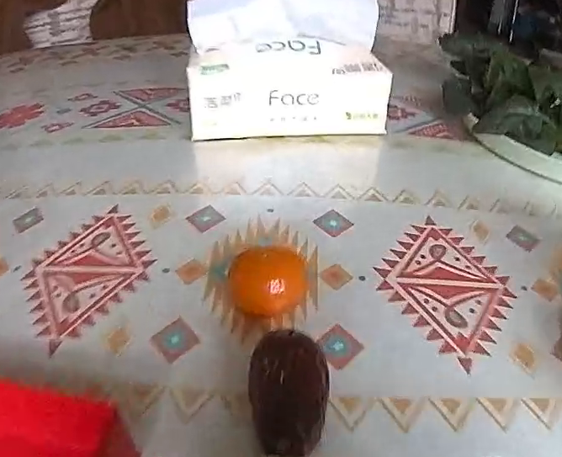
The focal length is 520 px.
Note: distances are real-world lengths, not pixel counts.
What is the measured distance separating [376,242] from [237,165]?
11.0 centimetres

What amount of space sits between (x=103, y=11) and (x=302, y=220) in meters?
0.644

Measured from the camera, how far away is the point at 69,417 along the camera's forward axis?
0.152 meters

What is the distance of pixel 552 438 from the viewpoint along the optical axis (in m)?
0.172

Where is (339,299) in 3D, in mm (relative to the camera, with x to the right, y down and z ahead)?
(27, 32, 233)

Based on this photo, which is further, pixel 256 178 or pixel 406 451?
pixel 256 178

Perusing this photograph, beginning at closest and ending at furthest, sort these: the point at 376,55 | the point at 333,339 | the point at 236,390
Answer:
1. the point at 236,390
2. the point at 333,339
3. the point at 376,55

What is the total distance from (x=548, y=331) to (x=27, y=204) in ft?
1.001

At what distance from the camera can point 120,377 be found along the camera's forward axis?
0.646 feet

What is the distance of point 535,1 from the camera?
10.489 feet

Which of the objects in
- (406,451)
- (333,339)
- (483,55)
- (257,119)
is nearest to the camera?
(406,451)

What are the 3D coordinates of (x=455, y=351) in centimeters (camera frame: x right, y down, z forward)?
(7.5, 5.2, 20.9)

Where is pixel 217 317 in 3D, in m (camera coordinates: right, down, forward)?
(-0.028, 0.039, 0.224)

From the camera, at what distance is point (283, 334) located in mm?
177

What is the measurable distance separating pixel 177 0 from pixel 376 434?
2.513 feet

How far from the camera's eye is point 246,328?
0.219 m

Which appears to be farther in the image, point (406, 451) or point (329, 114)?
point (329, 114)

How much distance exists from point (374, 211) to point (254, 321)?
107 millimetres

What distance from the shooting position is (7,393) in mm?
150

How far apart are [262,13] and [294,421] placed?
27.8 centimetres

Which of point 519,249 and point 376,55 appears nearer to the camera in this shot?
point 519,249

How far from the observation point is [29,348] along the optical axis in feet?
0.682

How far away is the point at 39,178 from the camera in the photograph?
32.3 cm
